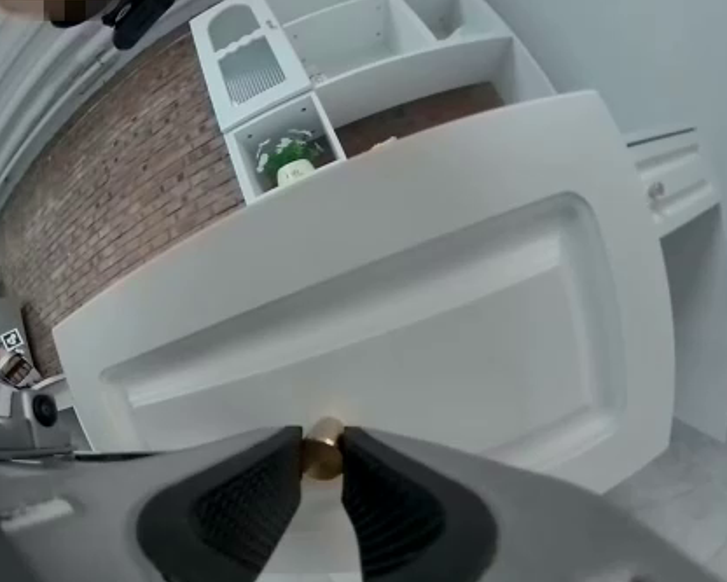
Q: From the camera, how far is the point at (x=415, y=114)? Round it.
A: The camera is 37 in from the point at (x=415, y=114).
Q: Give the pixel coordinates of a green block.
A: No green block in view, so I can't say.
Q: How far away from the viewer does the point at (x=402, y=222) sit? Round it.
A: 4 in.
Q: Point to a small brass knob, then give the depth in inches.
A: (x=322, y=448), 4 in
